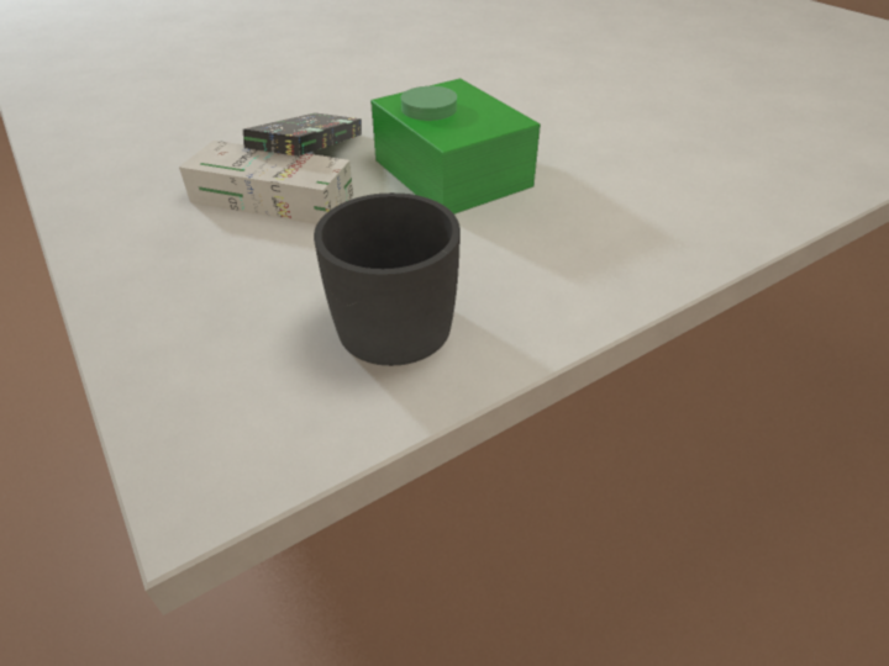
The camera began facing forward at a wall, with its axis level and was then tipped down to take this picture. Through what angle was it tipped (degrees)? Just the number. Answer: 43
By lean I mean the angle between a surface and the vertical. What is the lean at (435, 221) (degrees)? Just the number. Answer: 1
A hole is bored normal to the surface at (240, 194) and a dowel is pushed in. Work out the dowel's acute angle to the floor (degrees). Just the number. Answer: 0
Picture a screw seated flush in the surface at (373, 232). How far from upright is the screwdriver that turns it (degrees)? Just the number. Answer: 88
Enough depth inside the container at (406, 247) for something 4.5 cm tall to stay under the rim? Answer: Yes.
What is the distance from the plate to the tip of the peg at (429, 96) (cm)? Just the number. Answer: 1.0
